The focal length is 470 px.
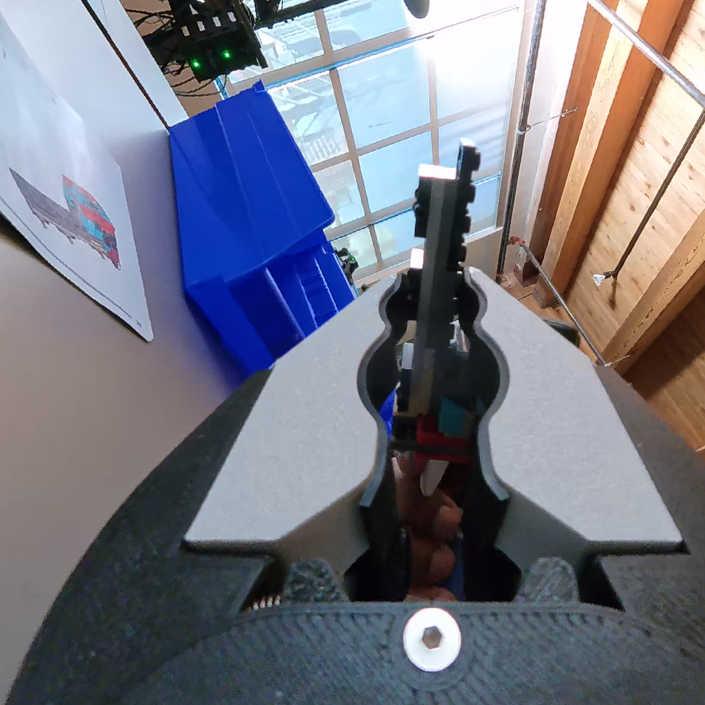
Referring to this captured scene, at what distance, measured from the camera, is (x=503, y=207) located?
464.2 cm

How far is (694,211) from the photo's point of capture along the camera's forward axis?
2.949 metres

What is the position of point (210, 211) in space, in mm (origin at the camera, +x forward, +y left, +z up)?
(355, 98, 104)

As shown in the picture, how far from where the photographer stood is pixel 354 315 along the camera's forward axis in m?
0.111

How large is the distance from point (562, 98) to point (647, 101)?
628 mm

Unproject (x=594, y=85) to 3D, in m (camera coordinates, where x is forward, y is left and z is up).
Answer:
(2.997, -1.732, 1.921)

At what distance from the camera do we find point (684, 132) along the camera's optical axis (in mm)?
2757

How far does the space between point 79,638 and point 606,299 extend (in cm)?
529.2

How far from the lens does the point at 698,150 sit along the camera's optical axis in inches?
106.45

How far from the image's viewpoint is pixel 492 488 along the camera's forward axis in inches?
2.75

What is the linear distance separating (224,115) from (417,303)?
409 mm

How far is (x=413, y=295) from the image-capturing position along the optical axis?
132 mm

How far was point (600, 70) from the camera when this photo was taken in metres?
2.869

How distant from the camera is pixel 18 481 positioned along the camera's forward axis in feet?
0.427

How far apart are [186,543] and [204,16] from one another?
1.607 metres

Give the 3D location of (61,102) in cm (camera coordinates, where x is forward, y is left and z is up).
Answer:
(25.0, 13.9, 12.4)
